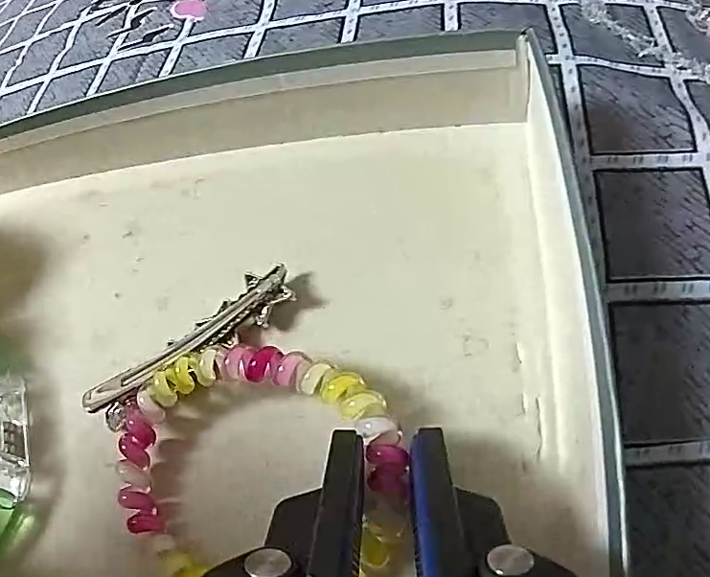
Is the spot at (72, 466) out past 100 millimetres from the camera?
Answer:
Yes.
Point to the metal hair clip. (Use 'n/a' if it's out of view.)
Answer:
(205, 334)
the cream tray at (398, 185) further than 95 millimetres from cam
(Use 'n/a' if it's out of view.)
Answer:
Yes.
